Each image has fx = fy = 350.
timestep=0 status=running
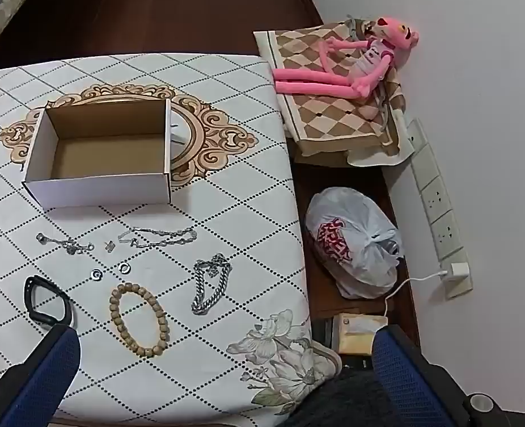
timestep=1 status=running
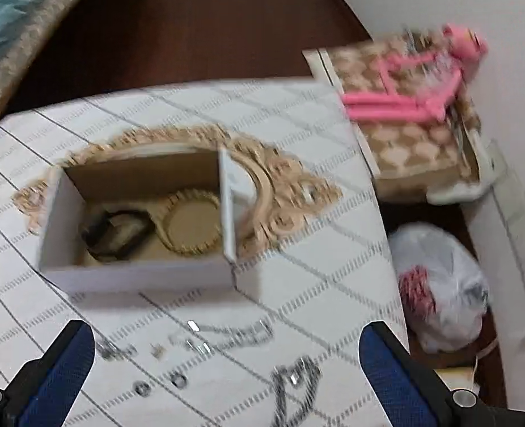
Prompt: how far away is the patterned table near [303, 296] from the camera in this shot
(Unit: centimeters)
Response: 32.7 cm

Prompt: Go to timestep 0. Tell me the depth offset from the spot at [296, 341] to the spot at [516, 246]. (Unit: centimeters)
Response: 12.8 cm

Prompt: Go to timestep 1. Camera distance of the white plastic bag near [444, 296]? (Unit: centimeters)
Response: 59.4 cm

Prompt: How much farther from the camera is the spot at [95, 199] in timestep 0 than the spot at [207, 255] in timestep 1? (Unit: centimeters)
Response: 5.7 cm

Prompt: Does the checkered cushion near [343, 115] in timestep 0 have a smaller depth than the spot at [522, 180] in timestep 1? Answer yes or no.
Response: no

